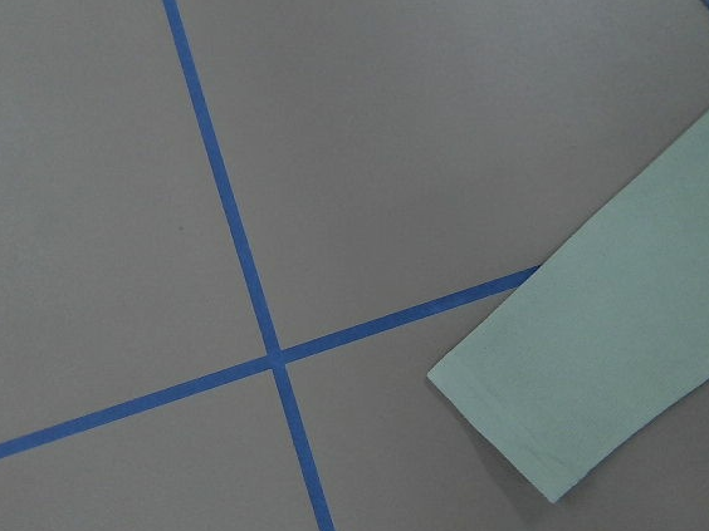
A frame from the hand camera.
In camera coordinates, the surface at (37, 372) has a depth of 41.0 cm.
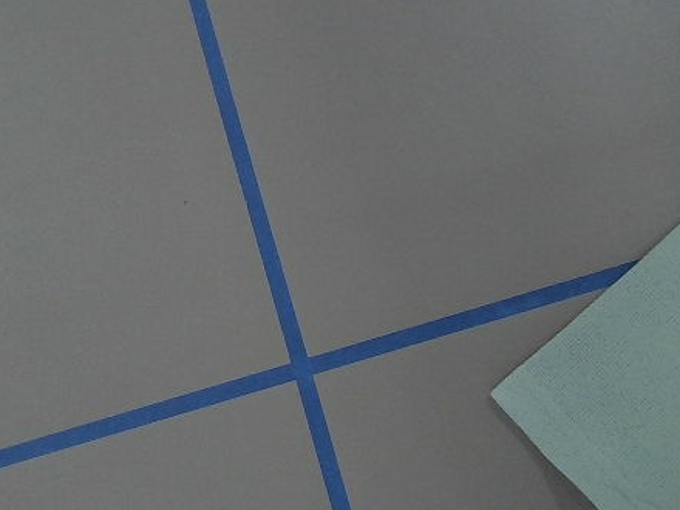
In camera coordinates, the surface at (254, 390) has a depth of 40.5 cm.
